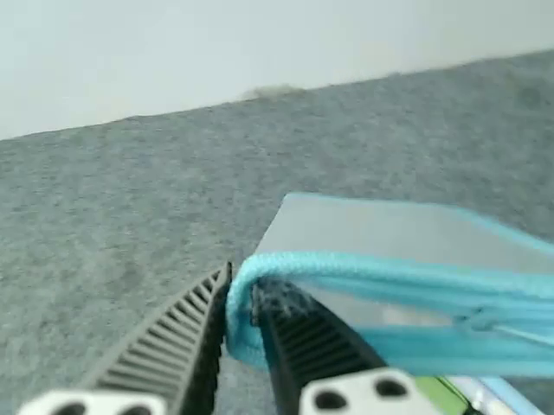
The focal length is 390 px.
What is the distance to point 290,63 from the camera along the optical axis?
0.49m

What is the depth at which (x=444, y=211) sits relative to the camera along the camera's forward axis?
330mm

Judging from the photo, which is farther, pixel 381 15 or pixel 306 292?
pixel 381 15

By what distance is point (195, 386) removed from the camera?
0.268ft

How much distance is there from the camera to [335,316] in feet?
0.33

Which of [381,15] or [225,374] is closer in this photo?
[225,374]

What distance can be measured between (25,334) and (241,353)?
245 millimetres

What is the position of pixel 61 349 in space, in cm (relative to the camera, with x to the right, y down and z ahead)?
(-14.9, 9.8, 27.2)

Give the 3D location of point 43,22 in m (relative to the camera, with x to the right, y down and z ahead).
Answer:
(-0.237, -0.191, 0.399)

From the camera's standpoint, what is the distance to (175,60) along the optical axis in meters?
0.46

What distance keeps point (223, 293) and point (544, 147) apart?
1.302ft

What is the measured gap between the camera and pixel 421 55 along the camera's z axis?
0.51m

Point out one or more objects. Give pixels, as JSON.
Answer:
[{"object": "pouch", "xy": [389, 242]}]

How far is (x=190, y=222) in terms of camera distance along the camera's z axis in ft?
1.16

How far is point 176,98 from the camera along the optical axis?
1.602 ft

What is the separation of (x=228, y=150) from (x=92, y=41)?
187 millimetres

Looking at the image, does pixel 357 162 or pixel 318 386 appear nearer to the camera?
pixel 318 386

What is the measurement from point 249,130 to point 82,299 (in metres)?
0.25
